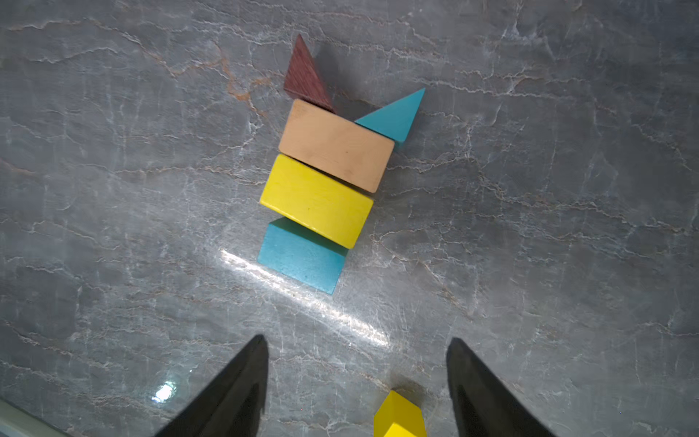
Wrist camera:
Operator: Which object is more distant from the gripper's fingertips, the maroon triangle or the yellow cube located at (x=399, y=421)?
Robot: The maroon triangle.
Operator: To drag the maroon triangle across to the yellow bar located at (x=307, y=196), does it go up or down in the image?
Robot: Down.
Operator: To back the gripper away from the yellow bar along the image's horizontal axis, should it move left or right?
Robot: Right.
Operator: Does moving the gripper forward 15 cm result in the fingertips stopping short of the yellow bar? True or false?
Robot: False.
